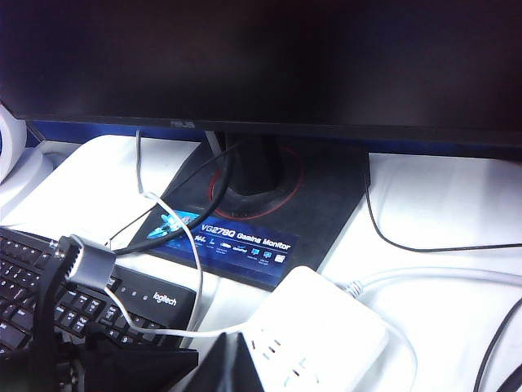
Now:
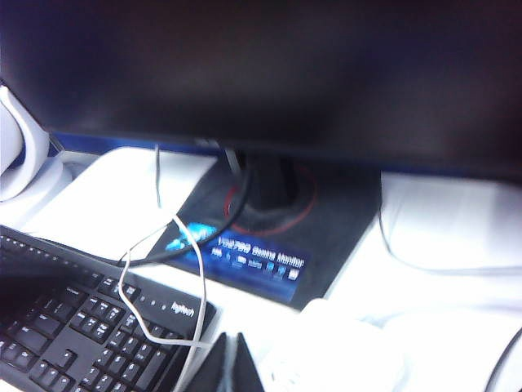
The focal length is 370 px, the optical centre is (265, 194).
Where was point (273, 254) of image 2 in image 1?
[259, 239]
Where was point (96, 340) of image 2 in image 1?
[76, 334]
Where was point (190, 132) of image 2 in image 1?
[164, 112]
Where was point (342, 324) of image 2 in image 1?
[330, 309]
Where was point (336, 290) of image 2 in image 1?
[324, 272]
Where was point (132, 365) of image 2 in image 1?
hidden
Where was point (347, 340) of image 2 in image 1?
[334, 325]
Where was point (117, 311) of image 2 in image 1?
[96, 303]
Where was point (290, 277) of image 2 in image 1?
[276, 262]
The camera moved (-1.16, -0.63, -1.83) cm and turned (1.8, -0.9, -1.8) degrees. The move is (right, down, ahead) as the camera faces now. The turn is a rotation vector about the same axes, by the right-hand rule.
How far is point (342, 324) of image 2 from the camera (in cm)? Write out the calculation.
Match in image 1: (330, 309)
Lens distortion: small
With the camera's turn undone = (330, 309) rotated by (-1.8, 0.9, 1.8) degrees = (333, 324)
Parallax in x = 333 − 342 = -9 px, too small to triangulate
Depth ≈ 31.3 cm
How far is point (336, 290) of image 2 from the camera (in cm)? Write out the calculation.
Match in image 1: (324, 272)
Lens distortion: small
With the camera's turn undone = (324, 272) rotated by (-1.8, 0.9, 1.8) degrees = (328, 286)
Parallax in x = 328 − 336 = -8 px, too small to triangulate
Depth ≈ 36.8 cm
